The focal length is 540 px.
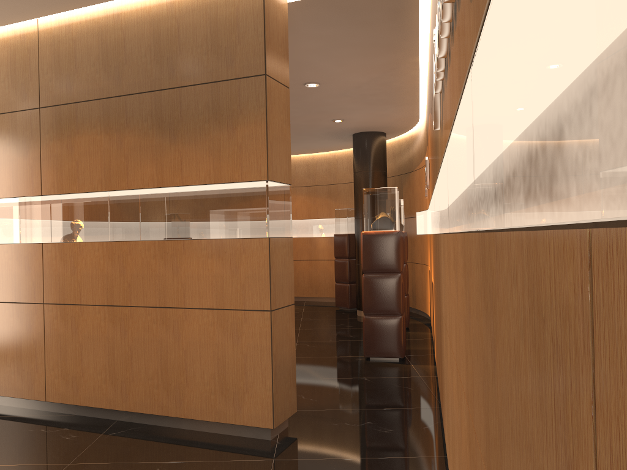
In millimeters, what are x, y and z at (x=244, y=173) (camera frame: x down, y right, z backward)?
(-440, -493, -3885)

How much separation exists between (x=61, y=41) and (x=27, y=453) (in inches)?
127

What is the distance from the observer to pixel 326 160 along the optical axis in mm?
12017

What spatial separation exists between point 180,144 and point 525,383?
3.73 metres

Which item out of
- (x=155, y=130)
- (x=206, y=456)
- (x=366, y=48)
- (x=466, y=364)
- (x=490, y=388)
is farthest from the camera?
(x=366, y=48)

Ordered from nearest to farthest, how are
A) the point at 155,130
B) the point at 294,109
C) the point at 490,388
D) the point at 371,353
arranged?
1. the point at 490,388
2. the point at 155,130
3. the point at 371,353
4. the point at 294,109

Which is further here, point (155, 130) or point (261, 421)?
point (155, 130)

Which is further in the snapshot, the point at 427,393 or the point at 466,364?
the point at 427,393

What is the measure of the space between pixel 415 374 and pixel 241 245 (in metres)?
2.71

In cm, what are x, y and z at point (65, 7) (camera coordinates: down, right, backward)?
(-180, -196, -429)

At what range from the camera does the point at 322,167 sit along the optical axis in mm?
12077

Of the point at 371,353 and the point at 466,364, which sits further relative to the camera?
the point at 371,353

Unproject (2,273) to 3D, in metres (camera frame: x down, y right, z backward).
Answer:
(0.34, -2.74, -4.79)

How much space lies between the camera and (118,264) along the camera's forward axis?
14.1 ft

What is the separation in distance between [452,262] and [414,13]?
307 cm

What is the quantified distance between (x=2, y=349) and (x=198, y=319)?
2.06m

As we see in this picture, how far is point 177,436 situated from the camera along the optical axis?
4.01 m

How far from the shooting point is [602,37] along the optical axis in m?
0.39

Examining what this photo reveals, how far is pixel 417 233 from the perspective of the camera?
9682mm

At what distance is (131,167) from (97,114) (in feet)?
1.84

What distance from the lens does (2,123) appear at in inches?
188

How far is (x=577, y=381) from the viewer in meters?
0.45

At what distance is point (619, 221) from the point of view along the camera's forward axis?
36 centimetres
